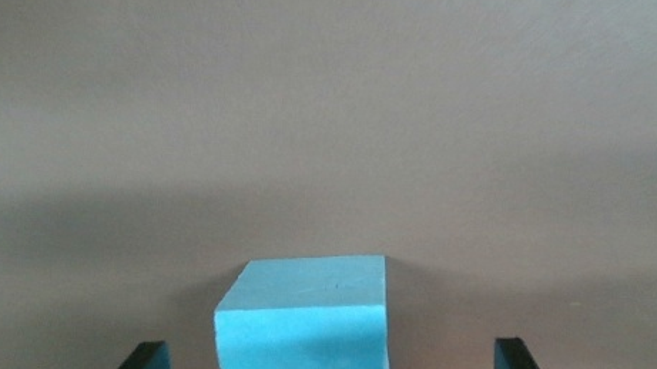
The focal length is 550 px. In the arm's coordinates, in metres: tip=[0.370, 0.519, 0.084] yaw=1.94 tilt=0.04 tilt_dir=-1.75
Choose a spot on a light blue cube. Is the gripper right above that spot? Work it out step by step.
Light blue cube: pixel (299, 321)
Spot straight below the gripper: (341, 316)
Offset right in the picture ≈ -0.013 m
Offset up in the picture ≈ -0.001 m
Picture right, in the arm's axes = (cos(yaw), sin(yaw)) = (cos(1.94), sin(1.94)) = (-0.361, 0.933)
Picture up, in the arm's axes = (-sin(yaw), cos(yaw)) = (-0.933, -0.361)
Move = offset right × picture right + offset up × picture up = -0.013 × (-0.361, 0.933) + (-0.001) × (-0.933, -0.361) = (0.006, -0.012) m
Goal = tip + move = (0.370, 0.519) + (0.006, -0.012) = (0.376, 0.507) m
Distance to move = √(0.006² + (-0.012)²) = 0.013 m
Lined up (within 0.02 m)? 0.013 < 0.02, so yes
